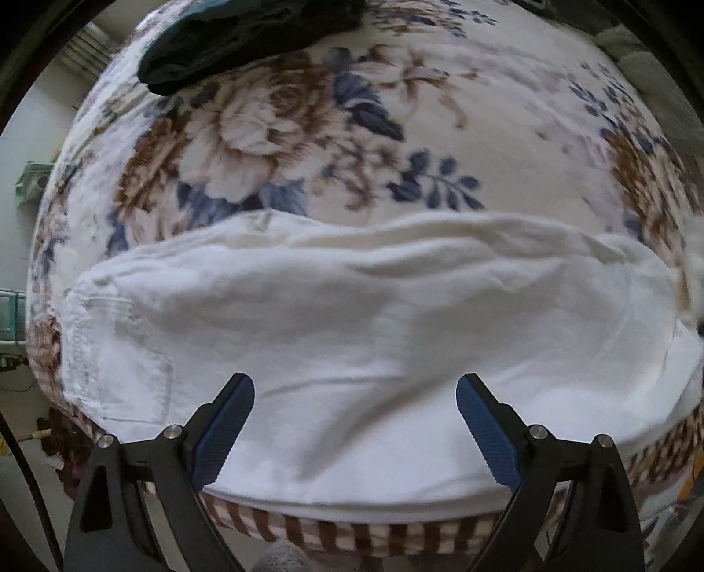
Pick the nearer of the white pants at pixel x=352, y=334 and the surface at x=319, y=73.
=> the white pants at pixel x=352, y=334
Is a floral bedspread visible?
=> yes
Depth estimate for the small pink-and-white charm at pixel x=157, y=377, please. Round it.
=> not in this picture
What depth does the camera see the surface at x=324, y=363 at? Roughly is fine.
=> approx. 187 mm
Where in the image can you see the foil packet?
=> no foil packet in view
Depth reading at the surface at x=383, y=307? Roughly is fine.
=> approx. 186 mm
